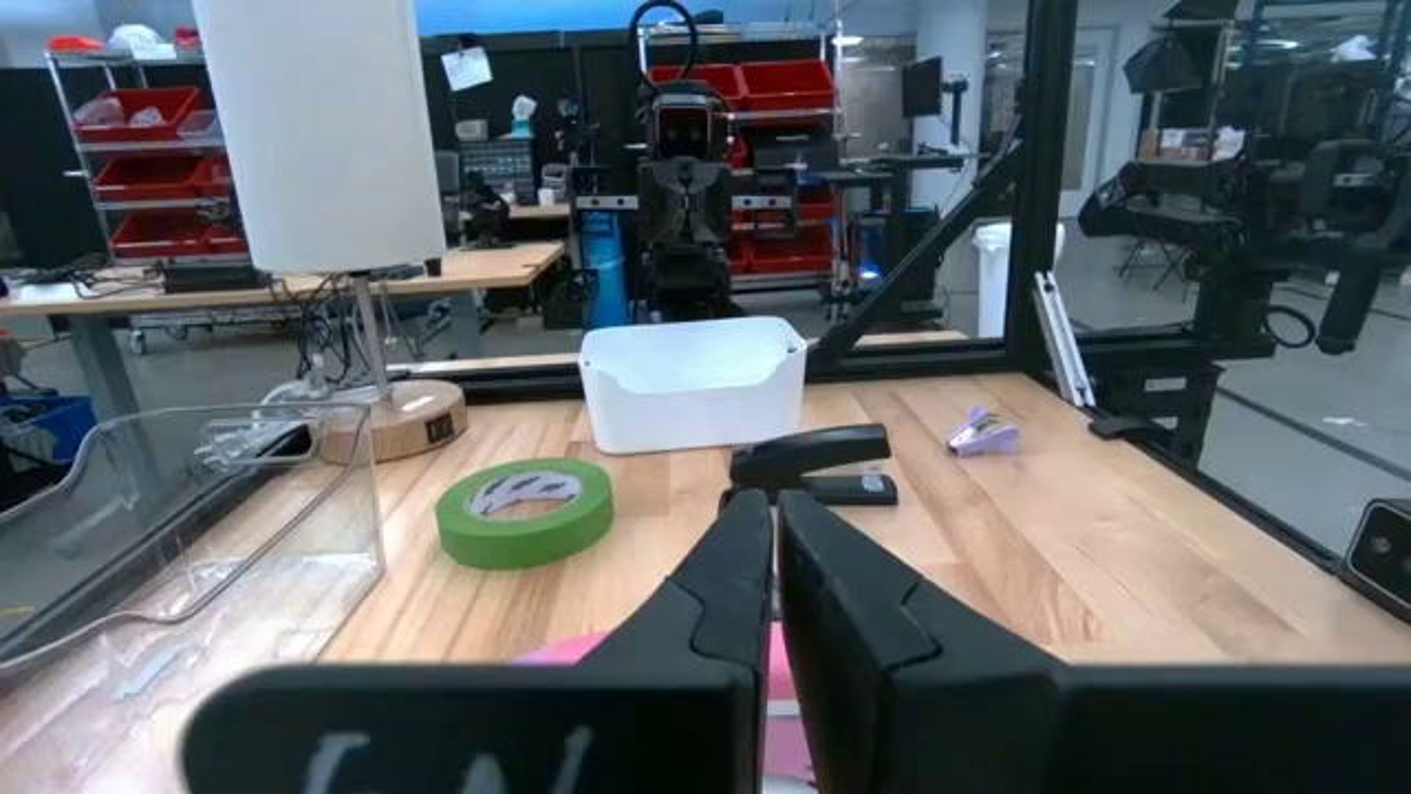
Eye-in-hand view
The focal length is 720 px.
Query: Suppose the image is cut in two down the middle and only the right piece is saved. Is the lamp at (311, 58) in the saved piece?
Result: No
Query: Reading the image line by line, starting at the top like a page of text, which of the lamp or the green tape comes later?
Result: The green tape
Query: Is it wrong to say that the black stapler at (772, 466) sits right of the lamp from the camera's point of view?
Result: No
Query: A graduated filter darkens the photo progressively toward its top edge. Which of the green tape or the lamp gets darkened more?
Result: The lamp
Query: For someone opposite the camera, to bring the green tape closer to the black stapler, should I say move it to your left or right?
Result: Left
